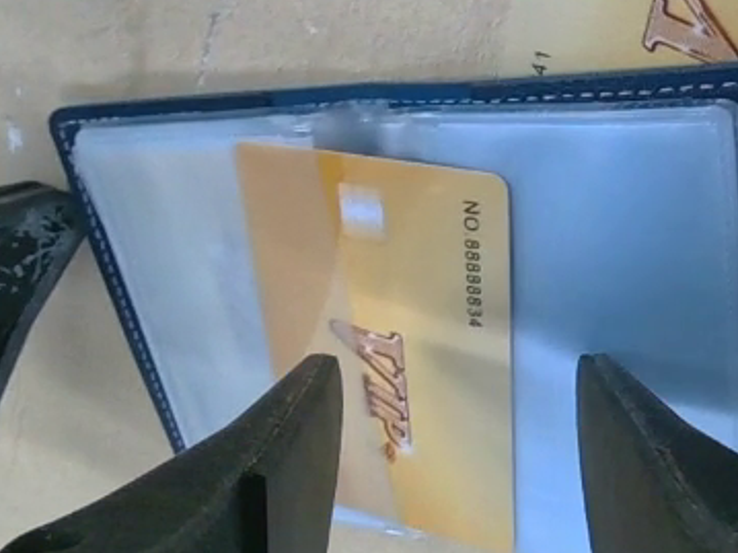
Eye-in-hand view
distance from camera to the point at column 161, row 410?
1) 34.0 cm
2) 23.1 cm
2
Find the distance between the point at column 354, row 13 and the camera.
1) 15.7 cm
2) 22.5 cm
1
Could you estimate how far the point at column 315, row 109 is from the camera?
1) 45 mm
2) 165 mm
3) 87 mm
2
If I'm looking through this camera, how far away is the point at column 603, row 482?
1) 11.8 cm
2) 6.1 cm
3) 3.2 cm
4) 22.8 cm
1
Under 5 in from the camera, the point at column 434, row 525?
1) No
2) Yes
1
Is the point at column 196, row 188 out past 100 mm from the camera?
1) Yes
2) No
1
